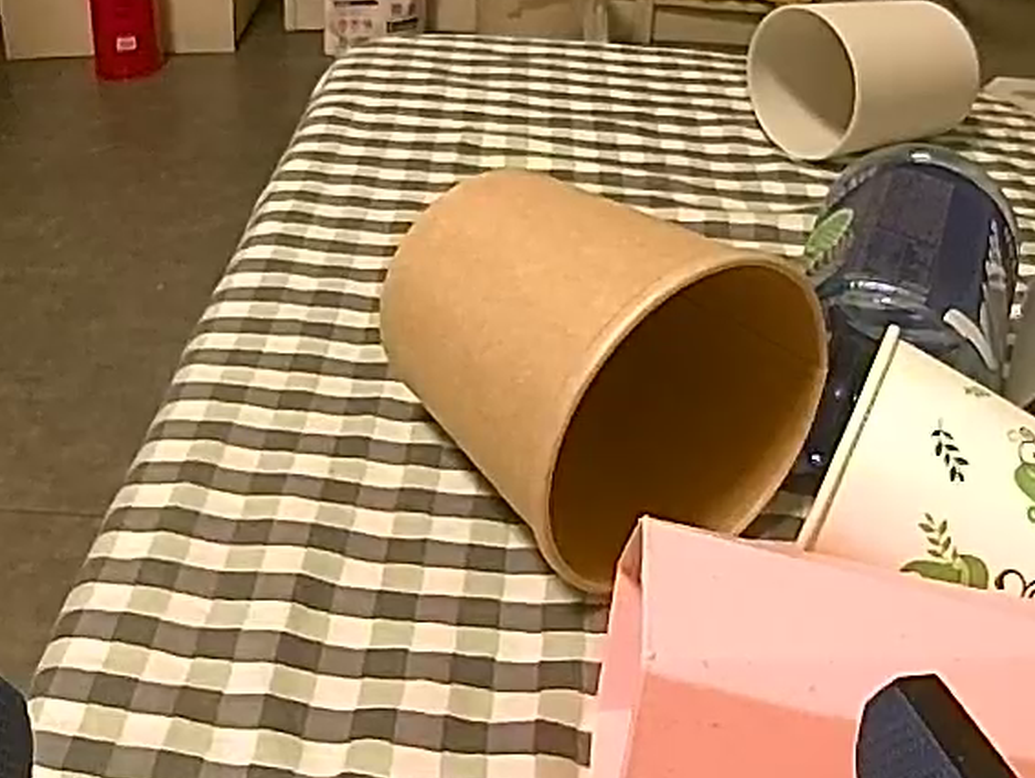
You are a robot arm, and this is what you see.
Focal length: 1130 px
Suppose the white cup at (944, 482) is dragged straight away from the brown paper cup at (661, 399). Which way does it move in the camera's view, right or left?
right

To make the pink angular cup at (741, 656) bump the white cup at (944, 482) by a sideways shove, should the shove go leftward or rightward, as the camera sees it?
rightward

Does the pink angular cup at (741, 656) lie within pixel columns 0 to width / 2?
no

